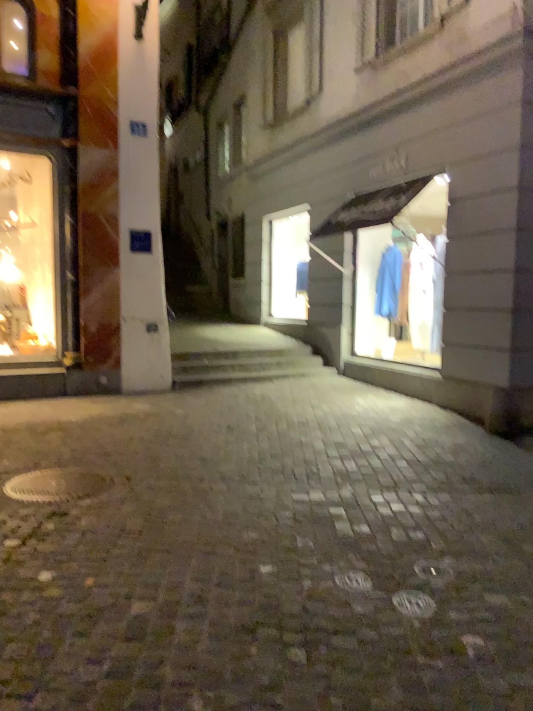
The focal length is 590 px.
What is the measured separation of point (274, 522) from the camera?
329 cm

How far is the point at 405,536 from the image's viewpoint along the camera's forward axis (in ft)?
10.3

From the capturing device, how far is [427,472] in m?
4.28

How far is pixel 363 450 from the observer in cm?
483

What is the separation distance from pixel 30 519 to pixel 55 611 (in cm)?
103

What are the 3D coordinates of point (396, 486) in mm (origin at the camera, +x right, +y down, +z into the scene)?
(882, 927, 3955)

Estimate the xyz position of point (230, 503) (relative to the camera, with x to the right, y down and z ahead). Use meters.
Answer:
(-0.21, 0.94, 3.58)

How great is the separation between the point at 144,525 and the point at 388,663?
1.59 metres

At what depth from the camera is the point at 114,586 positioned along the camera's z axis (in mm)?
2570

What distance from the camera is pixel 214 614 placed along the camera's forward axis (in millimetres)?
2379

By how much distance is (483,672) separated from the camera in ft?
6.71

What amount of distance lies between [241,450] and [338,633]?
255 cm

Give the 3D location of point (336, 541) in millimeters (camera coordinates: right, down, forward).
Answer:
(365, 1003, 3055)

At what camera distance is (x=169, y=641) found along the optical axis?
2.19m

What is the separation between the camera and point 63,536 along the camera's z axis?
3.07 m

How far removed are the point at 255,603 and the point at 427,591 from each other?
75 cm
